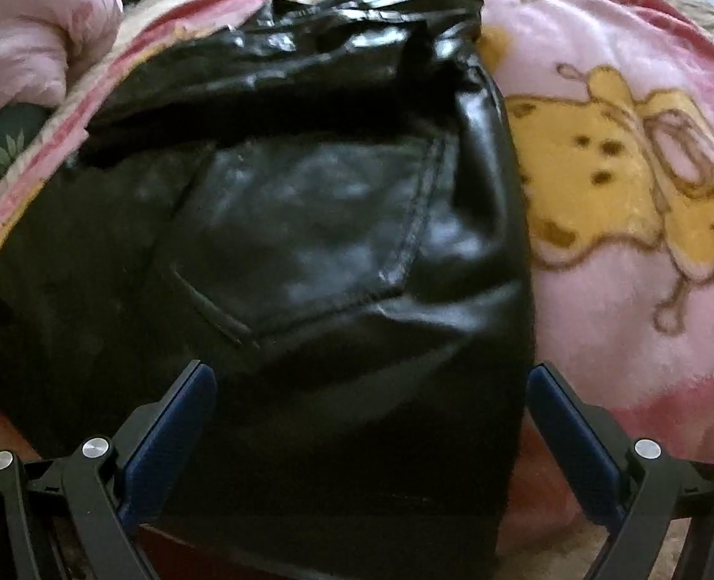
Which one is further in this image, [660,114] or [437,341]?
[660,114]

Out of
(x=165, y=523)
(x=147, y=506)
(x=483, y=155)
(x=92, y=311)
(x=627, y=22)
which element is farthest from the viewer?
(x=627, y=22)

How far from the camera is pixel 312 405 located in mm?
138

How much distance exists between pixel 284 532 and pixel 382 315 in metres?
0.09

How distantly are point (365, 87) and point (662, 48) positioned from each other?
31.8 centimetres

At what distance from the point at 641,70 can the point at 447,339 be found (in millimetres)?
304

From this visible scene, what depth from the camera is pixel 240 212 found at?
21.1 centimetres

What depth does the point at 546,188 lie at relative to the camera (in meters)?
0.18

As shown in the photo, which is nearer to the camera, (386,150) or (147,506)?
(147,506)

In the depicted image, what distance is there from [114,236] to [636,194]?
32.0cm

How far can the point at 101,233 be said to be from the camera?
0.23 metres

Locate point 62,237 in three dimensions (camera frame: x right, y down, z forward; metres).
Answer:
(-0.244, -0.037, 0.250)

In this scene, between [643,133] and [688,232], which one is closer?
[688,232]

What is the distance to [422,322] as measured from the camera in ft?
0.46

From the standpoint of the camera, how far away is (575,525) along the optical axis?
0.10 metres

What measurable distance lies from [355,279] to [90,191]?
0.908 ft

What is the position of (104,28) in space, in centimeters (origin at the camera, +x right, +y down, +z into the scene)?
(-69.0, -67.4, 68.8)

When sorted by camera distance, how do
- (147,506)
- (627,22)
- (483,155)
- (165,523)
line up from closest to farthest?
1. (147,506)
2. (165,523)
3. (483,155)
4. (627,22)

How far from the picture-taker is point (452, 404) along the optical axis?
0.405 ft

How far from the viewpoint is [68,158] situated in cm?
33.3

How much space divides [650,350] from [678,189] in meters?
0.11

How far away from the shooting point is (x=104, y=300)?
0.20m

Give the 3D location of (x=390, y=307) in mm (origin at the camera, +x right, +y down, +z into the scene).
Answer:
(13, 7, 150)
